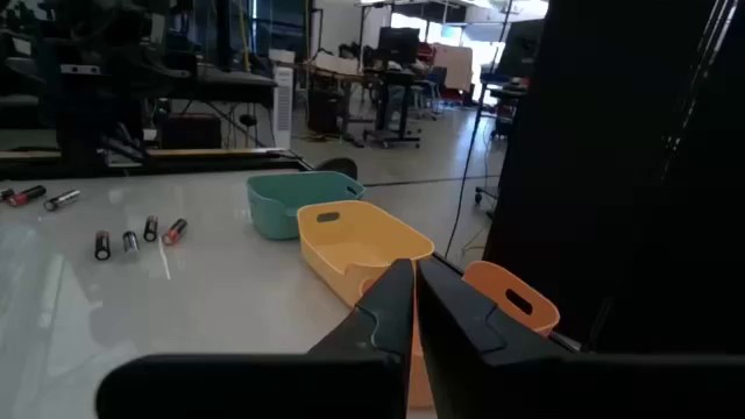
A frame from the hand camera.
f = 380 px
Compared with the jaws, the battery located at (175,233) is off to the left.
Only counting the approach direction, the battery located at (175,233) is forward of the fingertip plane by 31.7 cm.
